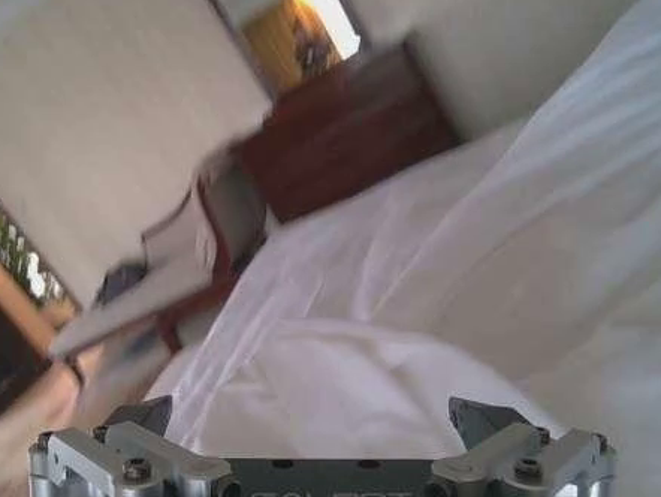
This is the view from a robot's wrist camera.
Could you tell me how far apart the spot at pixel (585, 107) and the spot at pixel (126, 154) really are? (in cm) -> 354.1
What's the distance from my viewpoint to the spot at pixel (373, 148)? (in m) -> 3.139
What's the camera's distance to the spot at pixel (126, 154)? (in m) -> 3.892
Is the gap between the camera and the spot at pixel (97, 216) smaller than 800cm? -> Yes.
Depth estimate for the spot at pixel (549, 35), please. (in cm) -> 319.2
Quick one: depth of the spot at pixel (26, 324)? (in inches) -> 190.9
